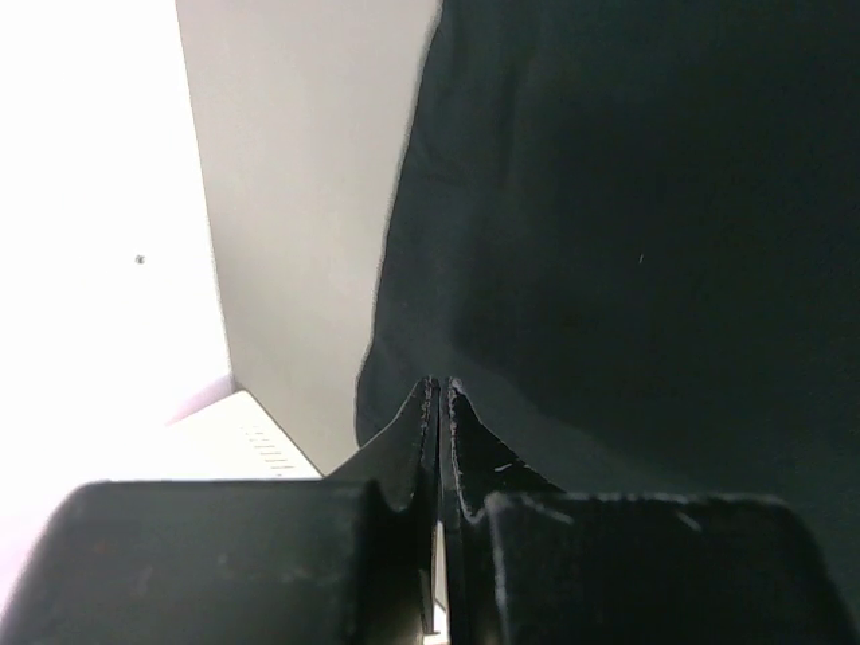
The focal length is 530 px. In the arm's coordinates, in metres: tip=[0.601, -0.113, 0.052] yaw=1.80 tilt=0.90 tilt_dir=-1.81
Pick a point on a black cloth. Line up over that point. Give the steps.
Black cloth: pixel (622, 245)
Where the gripper would land: (469, 375)
Offset right in the picture: about 0.039 m
Offset up in the picture: about 0.050 m
Picture right, in the arm's axes = (cos(yaw), sin(yaw)) = (cos(1.80), sin(1.80)) = (-0.227, 0.974)
Picture up, in the arm's axes = (-sin(yaw), cos(yaw)) = (-0.974, -0.227)
Move = offset right * picture right + offset up * picture up = 0.039 * (-0.227, 0.974) + 0.050 * (-0.974, -0.227) = (-0.058, 0.027) m
Goal = tip + move = (0.601, -0.113) + (-0.058, 0.027) = (0.543, -0.086) m
Distance to move = sqrt((-0.058)^2 + 0.027^2) = 0.064 m
Lined up to begin with (within 0.02 m)? 0.064 >= 0.02, so no
